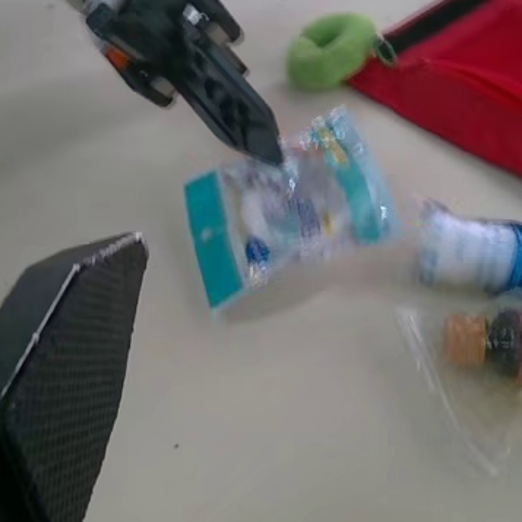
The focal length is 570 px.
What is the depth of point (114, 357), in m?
0.085
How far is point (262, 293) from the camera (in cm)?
26.2
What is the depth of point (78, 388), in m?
0.072
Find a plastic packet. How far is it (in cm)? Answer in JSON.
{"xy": [262, 220], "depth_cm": 27.0}
